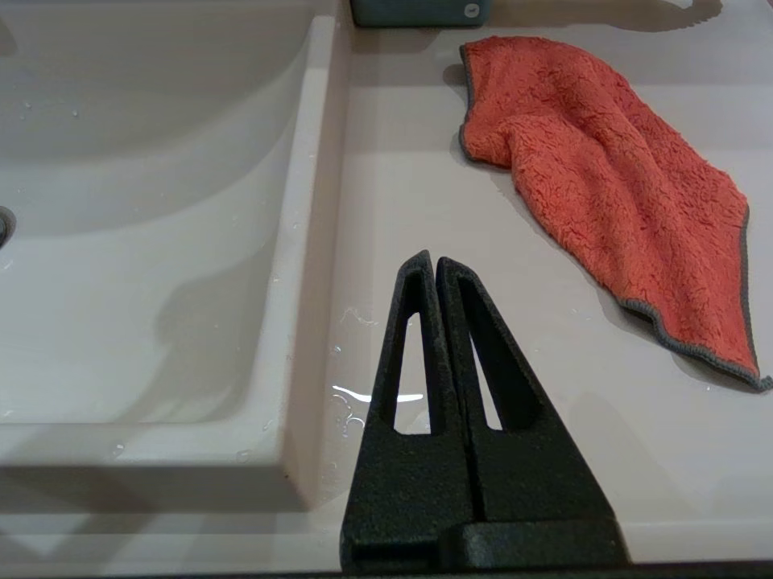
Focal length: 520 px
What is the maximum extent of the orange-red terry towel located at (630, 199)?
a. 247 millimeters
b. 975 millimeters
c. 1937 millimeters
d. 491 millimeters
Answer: a
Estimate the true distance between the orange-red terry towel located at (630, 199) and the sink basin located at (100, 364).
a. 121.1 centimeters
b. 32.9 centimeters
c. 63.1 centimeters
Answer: b
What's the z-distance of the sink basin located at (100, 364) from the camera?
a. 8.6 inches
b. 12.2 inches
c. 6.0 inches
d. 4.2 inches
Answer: b
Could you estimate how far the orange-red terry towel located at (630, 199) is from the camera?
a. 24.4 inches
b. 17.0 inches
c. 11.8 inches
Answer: c
